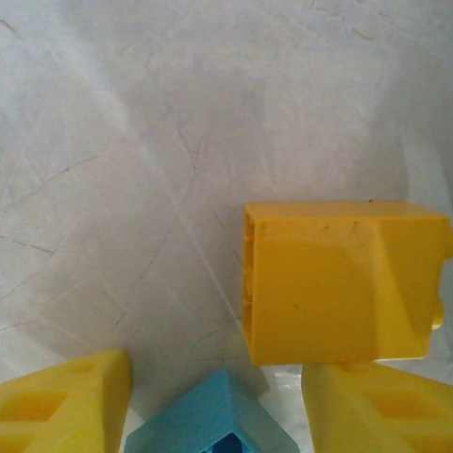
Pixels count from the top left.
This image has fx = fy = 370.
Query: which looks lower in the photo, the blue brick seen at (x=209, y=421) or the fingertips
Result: The blue brick seen at (x=209, y=421).
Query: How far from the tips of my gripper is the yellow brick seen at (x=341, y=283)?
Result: Approx. 1.6 inches.
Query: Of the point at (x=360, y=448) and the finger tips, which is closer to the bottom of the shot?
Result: The point at (x=360, y=448).
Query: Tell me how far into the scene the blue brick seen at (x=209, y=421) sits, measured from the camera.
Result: Approx. 3.2 inches.
